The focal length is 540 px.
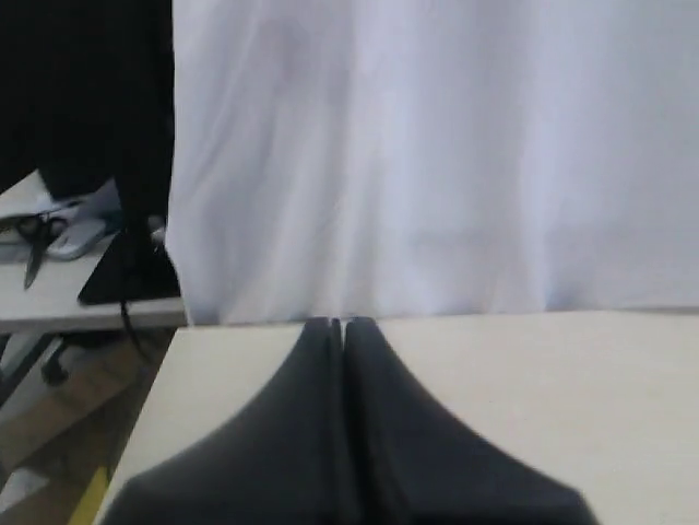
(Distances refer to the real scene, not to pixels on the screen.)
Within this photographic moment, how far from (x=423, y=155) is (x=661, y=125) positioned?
24.6 cm

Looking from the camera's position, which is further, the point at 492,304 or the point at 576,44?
the point at 492,304

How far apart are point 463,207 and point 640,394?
0.27 metres

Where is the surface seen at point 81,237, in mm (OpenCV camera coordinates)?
(-455, -1, 928)

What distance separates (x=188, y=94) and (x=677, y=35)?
1.570ft

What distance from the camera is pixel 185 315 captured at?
0.74 m

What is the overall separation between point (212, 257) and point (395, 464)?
62.0cm

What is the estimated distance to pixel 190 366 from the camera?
636 millimetres

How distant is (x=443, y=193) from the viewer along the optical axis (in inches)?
24.29

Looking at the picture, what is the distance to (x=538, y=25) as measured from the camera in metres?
0.52

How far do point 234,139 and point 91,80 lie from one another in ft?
0.76

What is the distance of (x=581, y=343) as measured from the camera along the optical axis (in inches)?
25.22

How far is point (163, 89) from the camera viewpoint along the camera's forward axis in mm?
669

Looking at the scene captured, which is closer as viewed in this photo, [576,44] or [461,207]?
[576,44]

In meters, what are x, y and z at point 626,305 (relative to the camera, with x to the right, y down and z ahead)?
(0.352, 0.085, 0.686)

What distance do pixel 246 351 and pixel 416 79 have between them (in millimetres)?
372

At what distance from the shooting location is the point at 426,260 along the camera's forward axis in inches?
26.19

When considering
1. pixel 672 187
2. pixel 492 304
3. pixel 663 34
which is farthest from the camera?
pixel 492 304

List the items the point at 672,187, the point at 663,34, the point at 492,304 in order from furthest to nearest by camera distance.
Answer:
the point at 492,304
the point at 672,187
the point at 663,34

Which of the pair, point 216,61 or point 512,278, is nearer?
point 216,61

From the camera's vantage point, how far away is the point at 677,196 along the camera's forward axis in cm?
60.6

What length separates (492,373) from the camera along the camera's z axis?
60.3cm

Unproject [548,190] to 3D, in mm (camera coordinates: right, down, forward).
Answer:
(227, -53, 609)
